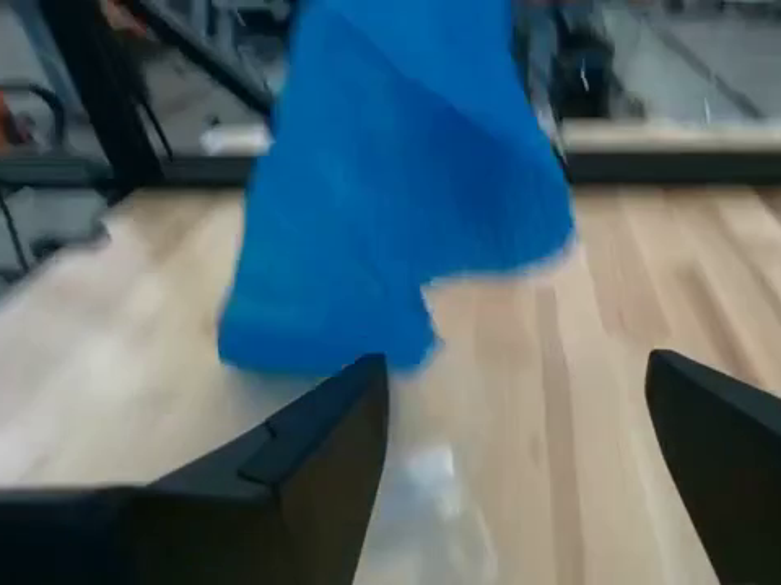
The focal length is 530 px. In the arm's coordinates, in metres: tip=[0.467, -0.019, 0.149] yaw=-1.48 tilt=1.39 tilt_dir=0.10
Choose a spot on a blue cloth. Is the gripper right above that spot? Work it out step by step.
Blue cloth: at (436, 184)
Spot straight below the gripper: below the image
Gap right in the image ≈ -0.025 m
Gap up in the image ≈ 0.120 m
Image right, in the arm's axes = (cos(yaw), sin(yaw)) = (cos(-1.48), sin(-1.48)) = (0.091, -0.996)
Image up, in the arm's axes = (-sin(yaw), cos(yaw)) = (0.996, 0.091)
Move = gap right · image right + gap up · image up = -0.025 · (0.091, -0.996) + 0.120 · (0.996, 0.091) = (0.117, 0.036) m
Target = tip + move = (0.467, -0.019) + (0.117, 0.036) = (0.584, 0.017) m
Length of the move = √(0.117² + 0.036²) = 0.122 m
Lined up (within 0.02 m)? 0.122 ≥ 0.02, so no
